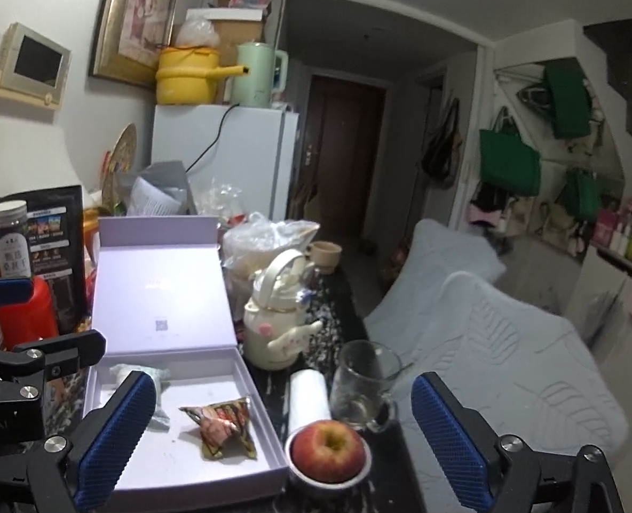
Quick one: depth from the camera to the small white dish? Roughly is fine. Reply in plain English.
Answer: From where the picture was taken, the small white dish is about 272 millimetres away.
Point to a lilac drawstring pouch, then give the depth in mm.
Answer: No lilac drawstring pouch in view, so I can't say.
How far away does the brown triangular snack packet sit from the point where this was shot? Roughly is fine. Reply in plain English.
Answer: Measured from the camera, the brown triangular snack packet is 334 millimetres away.
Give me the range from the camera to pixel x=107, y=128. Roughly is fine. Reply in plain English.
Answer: Relative to the camera, pixel x=107, y=128 sits at a depth of 807 millimetres.
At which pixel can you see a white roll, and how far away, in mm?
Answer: x=308, y=391, 443 millimetres
